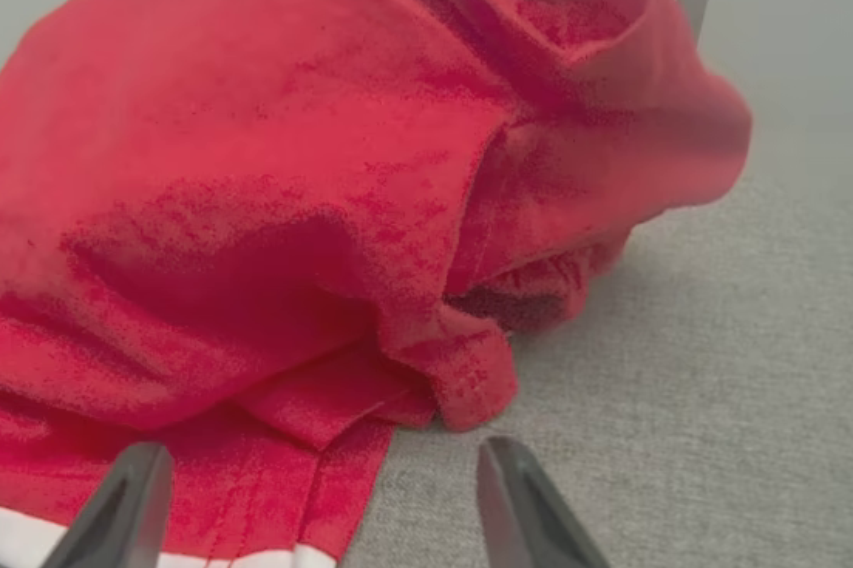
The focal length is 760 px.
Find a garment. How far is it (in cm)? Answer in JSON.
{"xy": [251, 182], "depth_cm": 11.8}
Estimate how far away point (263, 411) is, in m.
0.16
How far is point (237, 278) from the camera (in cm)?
12.8
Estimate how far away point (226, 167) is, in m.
0.12
